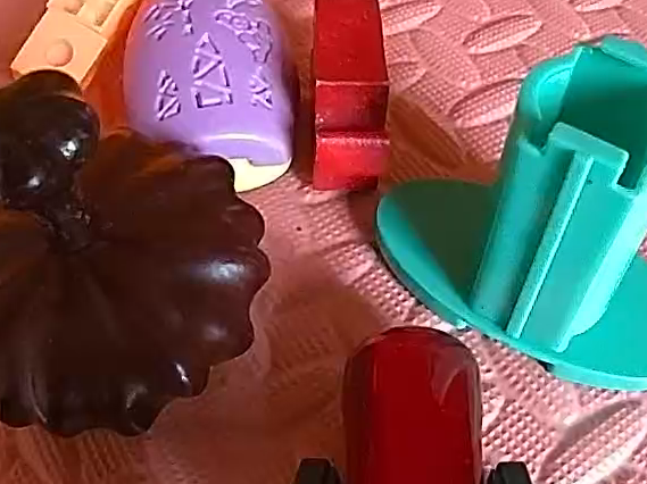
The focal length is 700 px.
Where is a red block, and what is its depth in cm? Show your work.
Location: (347, 23)
Edges: (313, 62), (384, 62)
Size in pixels = 384 - 313 = 71 px
Actual size ≈ 1.5 cm
Distance from the camera = focal length · actual size / size in pixels = 700 · 1.5 / 71 = 14.8 cm
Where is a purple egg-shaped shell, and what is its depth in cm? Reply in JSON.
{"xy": [201, 58], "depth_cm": 14.7}
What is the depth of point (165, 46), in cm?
14.9
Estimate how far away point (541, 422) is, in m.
0.140
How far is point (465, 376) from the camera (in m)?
0.122
